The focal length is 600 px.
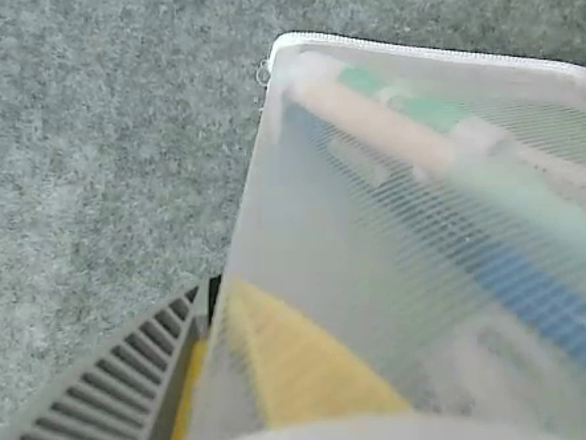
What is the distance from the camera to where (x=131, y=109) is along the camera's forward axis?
0.684ft

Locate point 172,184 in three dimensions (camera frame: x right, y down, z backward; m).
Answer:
(-0.045, -0.013, -0.221)

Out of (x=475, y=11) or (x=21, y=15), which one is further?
(x=475, y=11)

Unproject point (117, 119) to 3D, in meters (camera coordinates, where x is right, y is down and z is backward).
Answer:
(-0.063, -0.036, -0.209)

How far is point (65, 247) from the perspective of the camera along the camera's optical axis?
0.226m

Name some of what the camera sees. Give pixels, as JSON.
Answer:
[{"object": "tan-and-green pen", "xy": [396, 130]}, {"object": "pouch", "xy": [462, 288]}, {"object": "blue strip", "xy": [561, 306]}]

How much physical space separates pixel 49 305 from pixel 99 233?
0.038 meters

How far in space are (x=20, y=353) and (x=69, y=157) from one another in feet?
0.286

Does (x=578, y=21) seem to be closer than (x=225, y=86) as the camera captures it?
No

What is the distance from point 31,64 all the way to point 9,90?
0.50 inches

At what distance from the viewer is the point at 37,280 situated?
0.230 m

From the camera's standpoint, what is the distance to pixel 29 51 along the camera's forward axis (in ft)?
0.649

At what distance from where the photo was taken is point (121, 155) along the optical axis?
0.705 feet

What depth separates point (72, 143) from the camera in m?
0.212

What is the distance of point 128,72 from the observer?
203 mm

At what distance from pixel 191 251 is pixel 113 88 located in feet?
0.224

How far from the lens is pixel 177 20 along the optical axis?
19.7 cm
